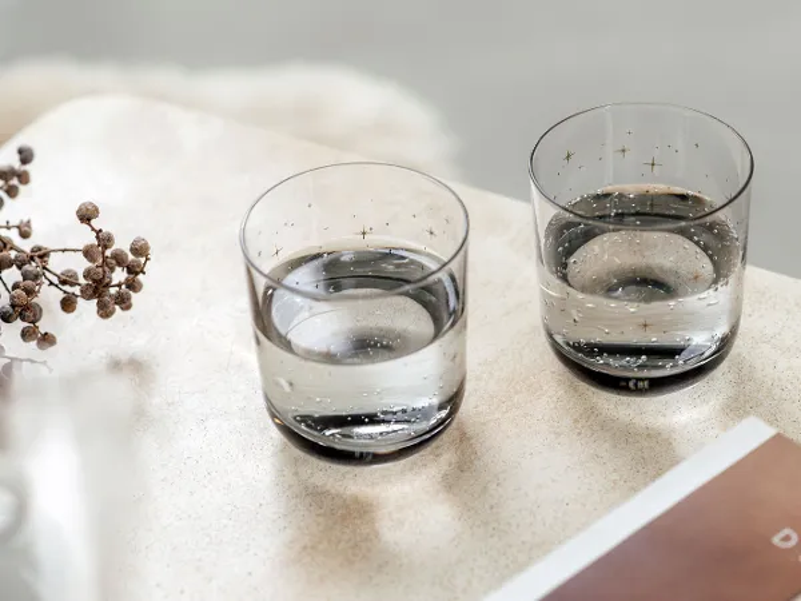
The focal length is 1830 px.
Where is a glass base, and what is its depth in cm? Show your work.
Position in the image: (369, 449)
Edges: (286, 438), (451, 422)
Apparent span = sqrt((451 - 286)^2 + (438 - 422)^2) = 166 px
Physical span: about 6.1 cm
Distance = focal length * physical span / apparent span = 1830 * 6.1 / 166 = 67.2 cm
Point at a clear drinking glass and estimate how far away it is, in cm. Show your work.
Position in the image: (358, 307)
Edges: (353, 163), (366, 460)
Apparent span = sqrt((366 - 353)^2 + (460 - 163)^2) = 297 px
Physical span: about 10.8 cm
Distance = focal length * physical span / apparent span = 1830 * 10.8 / 297 = 66.5 cm
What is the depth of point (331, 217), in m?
0.70
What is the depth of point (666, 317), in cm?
66.9
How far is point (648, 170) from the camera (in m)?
0.72
